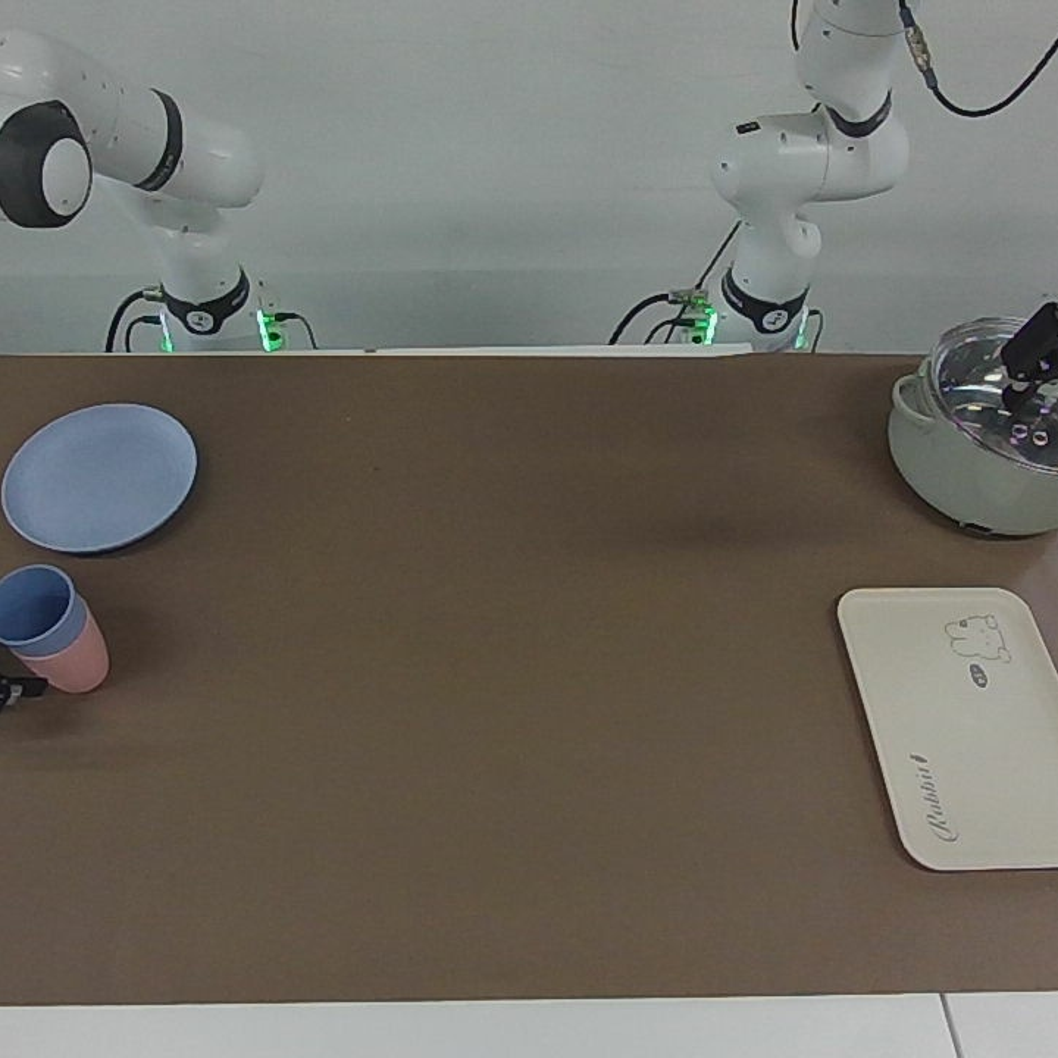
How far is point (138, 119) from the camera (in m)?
0.973
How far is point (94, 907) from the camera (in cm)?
82.3
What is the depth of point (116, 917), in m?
0.818
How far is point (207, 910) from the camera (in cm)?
82.4
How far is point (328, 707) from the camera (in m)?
0.944
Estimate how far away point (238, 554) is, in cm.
104.9
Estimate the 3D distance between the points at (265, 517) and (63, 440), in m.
0.287
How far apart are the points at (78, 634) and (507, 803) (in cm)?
44.5
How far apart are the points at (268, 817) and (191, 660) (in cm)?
19.9
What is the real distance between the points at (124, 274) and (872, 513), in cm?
152.2
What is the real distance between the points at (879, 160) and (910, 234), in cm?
85.3
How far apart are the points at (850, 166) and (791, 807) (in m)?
0.772
